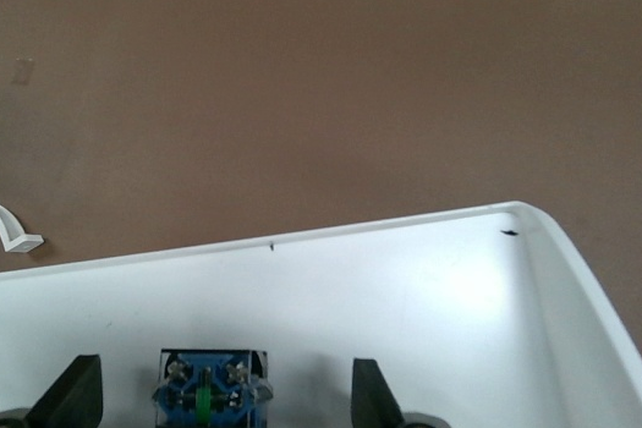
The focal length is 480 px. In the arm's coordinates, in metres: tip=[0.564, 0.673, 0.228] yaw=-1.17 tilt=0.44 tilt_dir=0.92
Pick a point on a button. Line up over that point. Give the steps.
Button: at (212, 411)
Spot straight below the gripper: (231, 372)
Gap right in the image ≈ -0.005 m
Gap up in the image ≈ -0.012 m
Image right, in the arm's axes = (cos(yaw), sin(yaw)) = (cos(-1.17), sin(-1.17)) = (0.390, -0.921)
Image up, in the arm's axes = (-sin(yaw), cos(yaw)) = (0.921, 0.390)
Move = gap right × image right + gap up × image up = -0.005 × (0.390, -0.921) + (-0.012) × (0.921, 0.390) = (-0.013, 0.000) m
Goal = tip + move = (0.564, 0.673) + (-0.013, 0.000) = (0.551, 0.673) m
Distance to move = √((-0.013)² + 0.000²) = 0.013 m
Lined up before moving (within 0.02 m)? 0.013 < 0.02, so yes
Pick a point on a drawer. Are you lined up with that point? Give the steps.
Drawer: at (553, 272)
Spot straight below the gripper: (231, 372)
Gap right in the image ≈ 0.111 m
Gap up in the image ≈ 0.032 m
Image right, in the arm's axes = (cos(yaw), sin(yaw)) = (cos(-1.17), sin(-1.17)) = (0.390, -0.921)
Image up, in the arm's axes = (-sin(yaw), cos(yaw)) = (0.921, 0.390)
Move = gap right × image right + gap up × image up = 0.111 × (0.390, -0.921) + 0.032 × (0.921, 0.390) = (0.073, -0.090) m
Goal = tip + move = (0.564, 0.673) + (0.073, -0.090) = (0.637, 0.583) m
Distance to move = √(0.073² + (-0.090)²) = 0.116 m
Lined up (within 0.02 m)? 0.116 ≥ 0.02, so no
